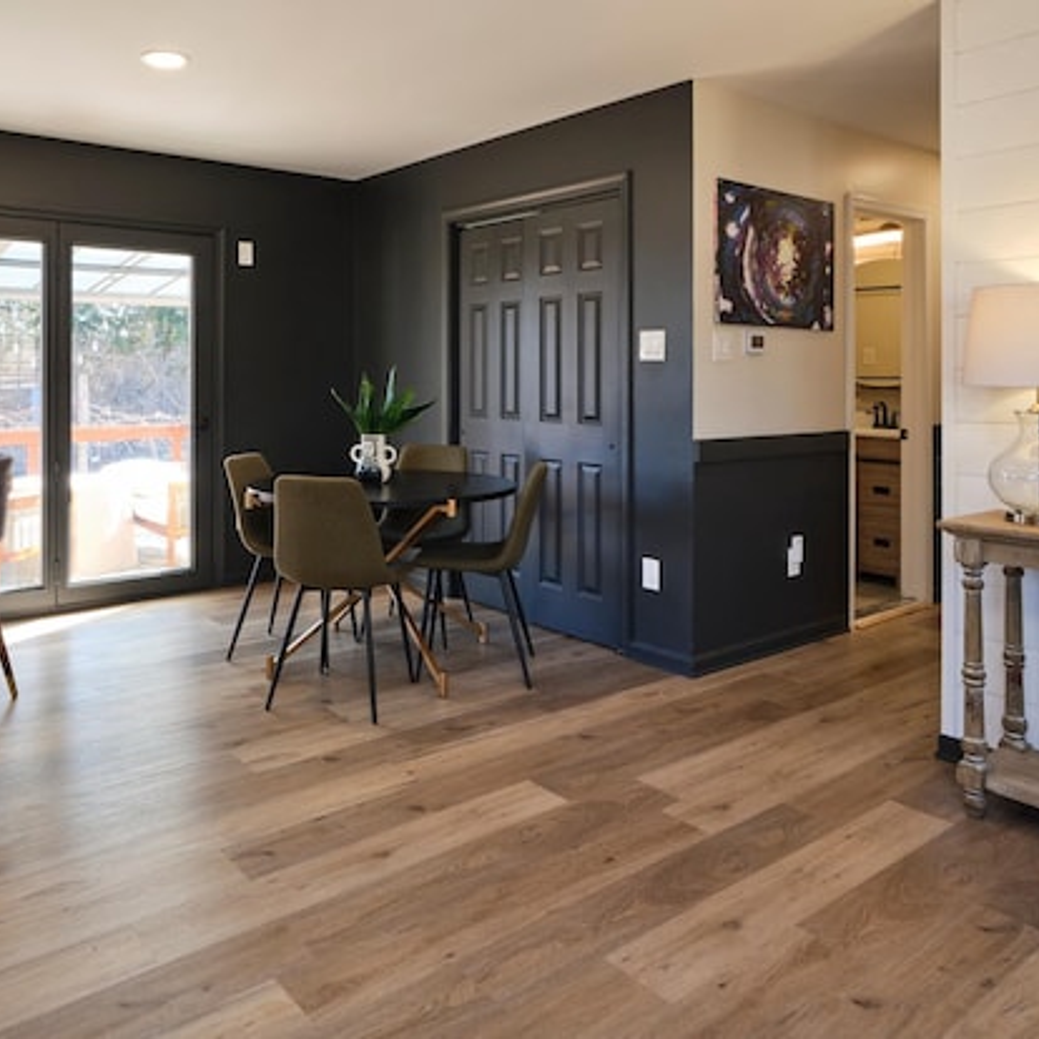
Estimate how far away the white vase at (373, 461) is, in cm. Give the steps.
Edge pixels: (373, 433), (373, 482)
Actual size: about 20.5 cm
Apparent size = 482 - 433 = 49 px
Focal length: about 990 px
Distance = focal length * actual size / apparent size = 990 * 20.5 / 49 = 414.2 cm
